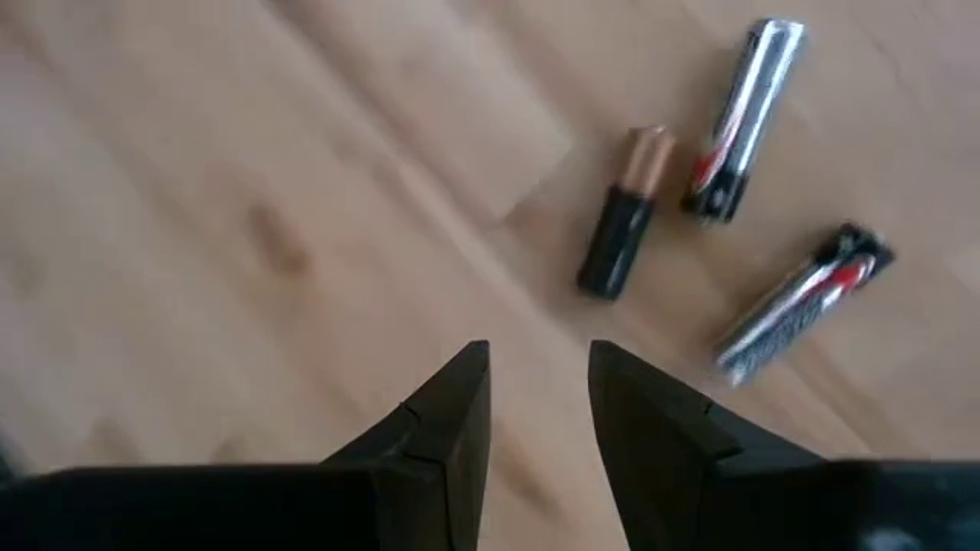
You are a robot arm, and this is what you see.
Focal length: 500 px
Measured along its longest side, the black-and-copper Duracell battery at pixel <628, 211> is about 4.9 cm.
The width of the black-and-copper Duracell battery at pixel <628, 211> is 1.3 cm.
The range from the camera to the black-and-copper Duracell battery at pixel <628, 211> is 13.7 cm.
